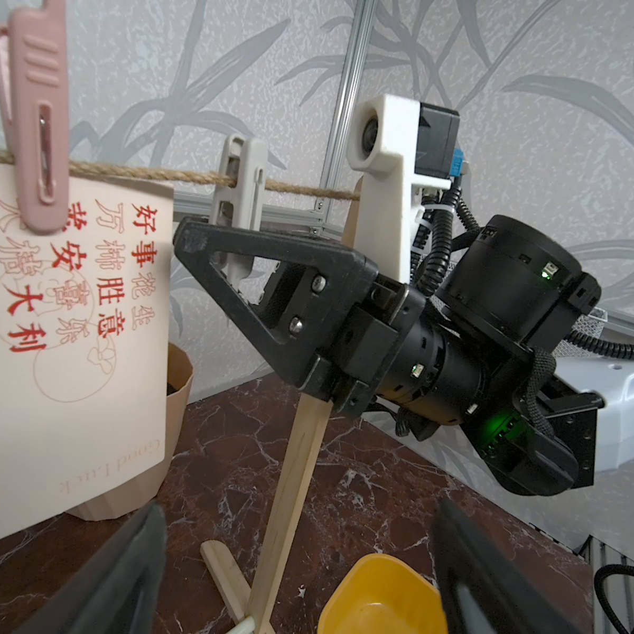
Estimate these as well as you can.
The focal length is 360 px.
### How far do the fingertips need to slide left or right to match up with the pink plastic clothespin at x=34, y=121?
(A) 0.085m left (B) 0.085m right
(A) 0.085m left

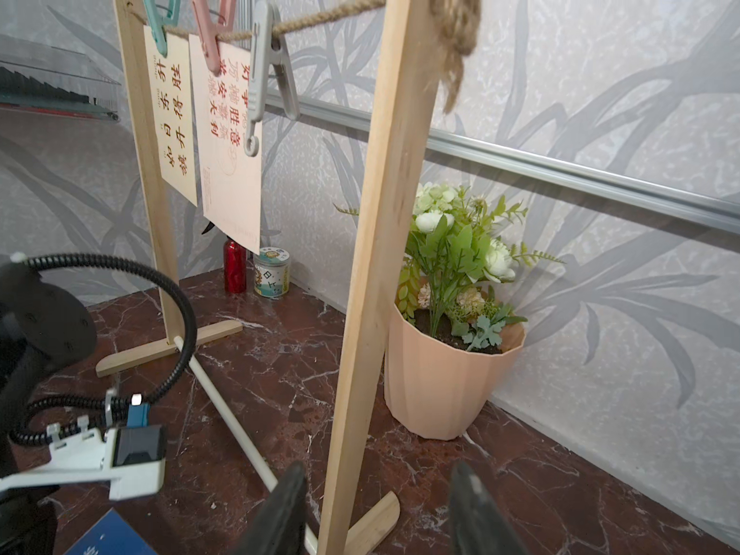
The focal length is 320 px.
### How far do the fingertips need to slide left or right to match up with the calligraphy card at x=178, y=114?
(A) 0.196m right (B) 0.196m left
(B) 0.196m left

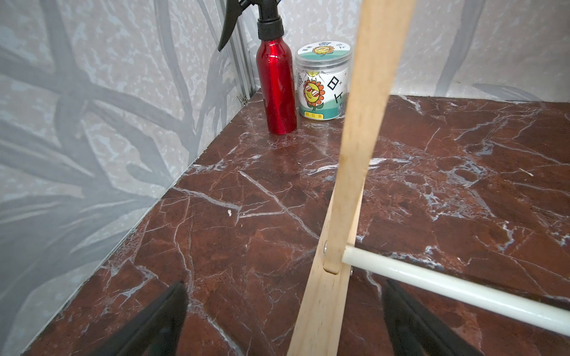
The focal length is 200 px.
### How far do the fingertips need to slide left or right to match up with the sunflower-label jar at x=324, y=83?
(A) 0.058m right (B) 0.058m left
(A) 0.058m right

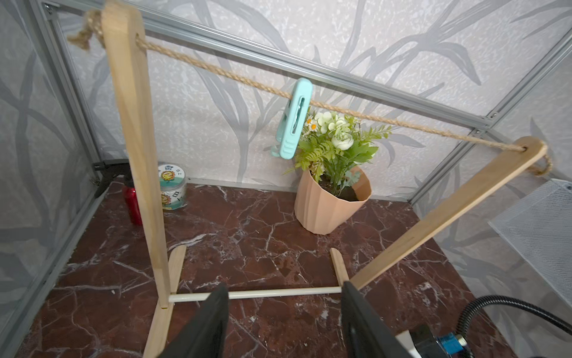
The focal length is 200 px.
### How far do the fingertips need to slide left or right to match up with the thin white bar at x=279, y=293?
0.012m left

